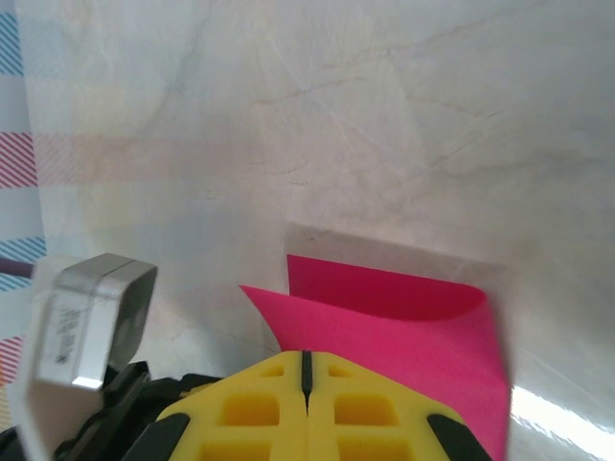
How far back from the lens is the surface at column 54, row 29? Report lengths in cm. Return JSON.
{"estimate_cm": 38.9}
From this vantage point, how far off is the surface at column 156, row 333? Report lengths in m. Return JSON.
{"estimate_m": 0.306}
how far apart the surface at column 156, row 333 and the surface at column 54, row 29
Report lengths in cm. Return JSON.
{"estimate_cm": 33.6}
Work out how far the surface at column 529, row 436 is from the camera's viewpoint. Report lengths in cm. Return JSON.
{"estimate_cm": 10.6}
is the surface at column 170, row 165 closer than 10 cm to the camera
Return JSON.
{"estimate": false}
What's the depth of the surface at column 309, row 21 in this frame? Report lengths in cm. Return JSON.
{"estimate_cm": 14.1}
